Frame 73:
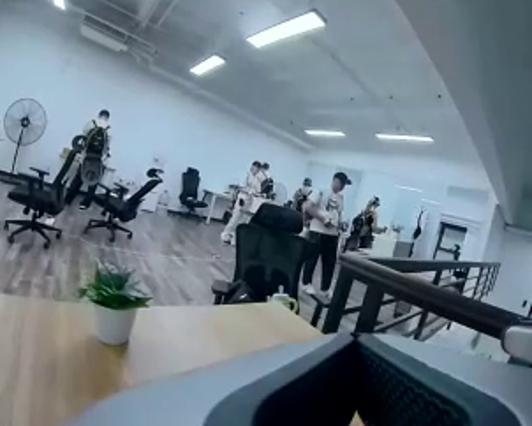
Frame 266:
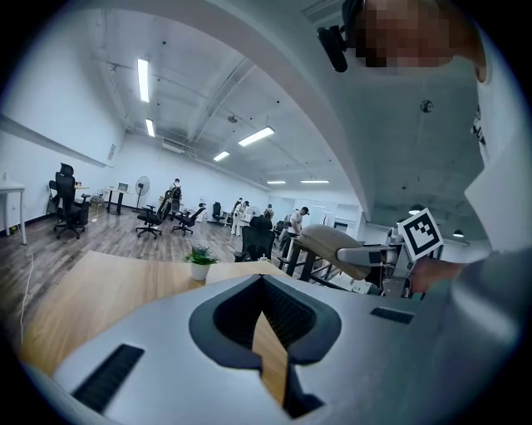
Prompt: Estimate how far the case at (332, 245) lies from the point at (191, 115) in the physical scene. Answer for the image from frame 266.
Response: 4.56 metres.

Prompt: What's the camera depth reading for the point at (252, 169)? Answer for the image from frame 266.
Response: 6.59 metres.

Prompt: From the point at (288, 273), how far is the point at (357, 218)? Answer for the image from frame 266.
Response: 4.84 metres.

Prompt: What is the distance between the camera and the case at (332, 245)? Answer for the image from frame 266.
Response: 0.22 metres.

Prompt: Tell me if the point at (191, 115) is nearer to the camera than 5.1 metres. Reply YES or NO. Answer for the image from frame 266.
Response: YES.

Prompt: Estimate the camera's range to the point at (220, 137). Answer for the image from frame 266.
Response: 4.19 metres.

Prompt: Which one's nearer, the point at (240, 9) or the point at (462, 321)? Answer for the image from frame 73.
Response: The point at (462, 321).

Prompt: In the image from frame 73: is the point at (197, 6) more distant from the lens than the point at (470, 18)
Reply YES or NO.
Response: YES.

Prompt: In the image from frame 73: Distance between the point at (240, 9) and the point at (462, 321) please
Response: 4.60 metres.

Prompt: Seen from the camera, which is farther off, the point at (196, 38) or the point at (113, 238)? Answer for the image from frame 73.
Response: The point at (196, 38).

